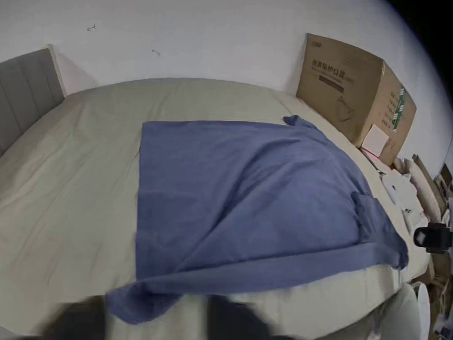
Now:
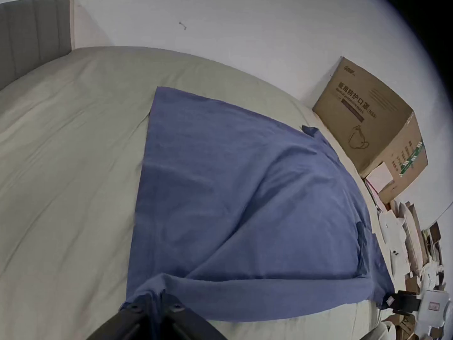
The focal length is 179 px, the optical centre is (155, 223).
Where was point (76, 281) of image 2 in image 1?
[101, 283]
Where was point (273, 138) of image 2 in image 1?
[250, 141]
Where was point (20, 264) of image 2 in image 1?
[59, 278]
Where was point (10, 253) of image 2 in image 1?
[49, 272]
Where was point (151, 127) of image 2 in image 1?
[142, 160]
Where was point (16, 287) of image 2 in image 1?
[57, 295]
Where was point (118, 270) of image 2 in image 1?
[130, 271]
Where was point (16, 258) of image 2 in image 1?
[54, 275]
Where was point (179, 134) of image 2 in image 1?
[166, 161]
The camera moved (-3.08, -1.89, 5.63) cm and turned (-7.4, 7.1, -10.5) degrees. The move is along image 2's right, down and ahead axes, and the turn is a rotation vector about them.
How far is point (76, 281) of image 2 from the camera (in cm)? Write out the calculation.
Match in image 1: (101, 283)
Lens distortion: too large to triangulate
Estimated depth ≈ 14.1 cm
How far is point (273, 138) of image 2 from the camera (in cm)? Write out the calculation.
Match in image 1: (250, 141)
Lens distortion: too large to triangulate
Estimated depth ≈ 29.7 cm
